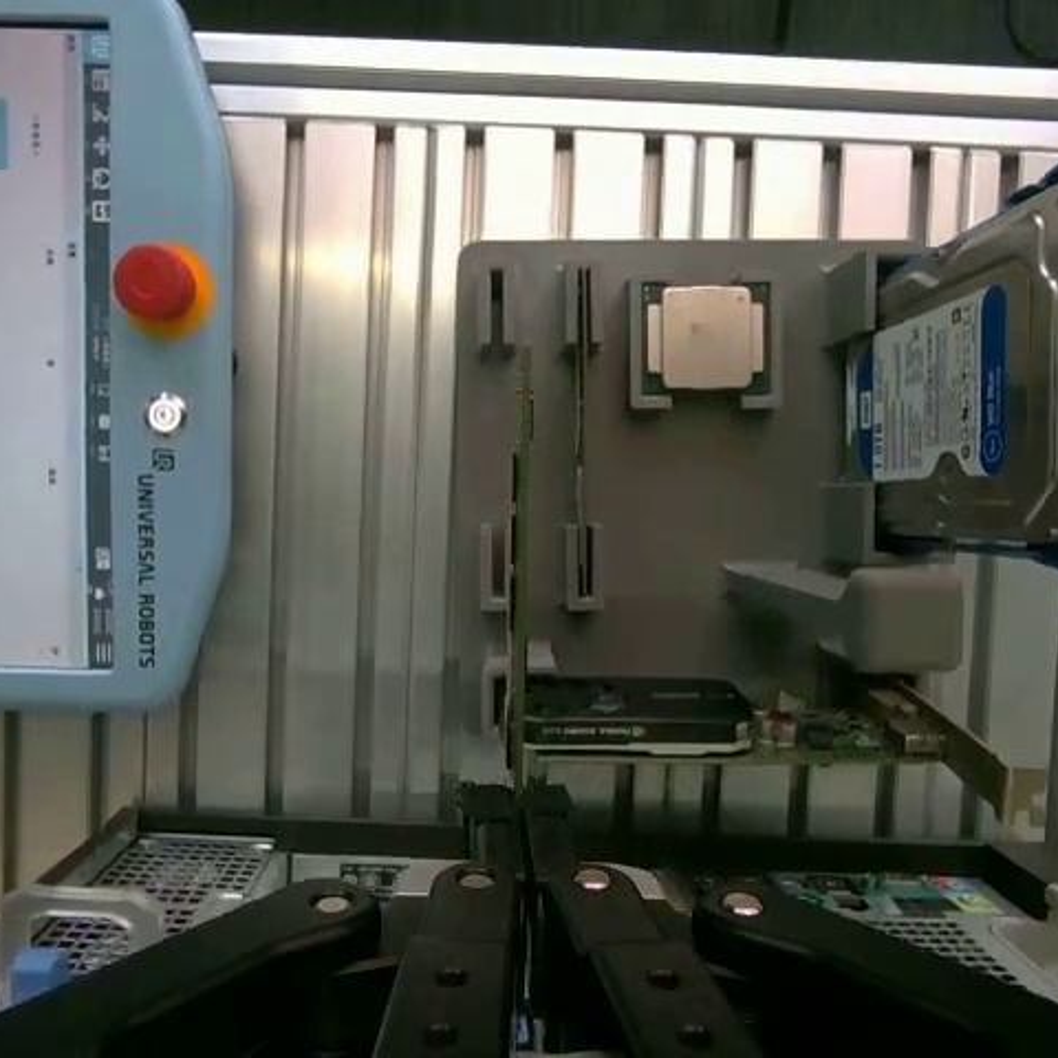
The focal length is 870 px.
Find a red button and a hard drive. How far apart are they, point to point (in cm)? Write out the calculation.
Red button: pixel (155, 285), depth: about 32.8 cm
Hard drive: pixel (997, 391), depth: about 26.8 cm
Offset in the image plane: about 28.9 cm
Depth offset = 32.8 - 26.8 = 6.0 cm
Total distance = sqrt(offset in the image plane^2 + depth offset^2) = sqrt(28.9^2 + 6.0^2) = 29.5 cm
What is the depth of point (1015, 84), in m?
0.38
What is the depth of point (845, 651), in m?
0.26
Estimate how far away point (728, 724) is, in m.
0.31
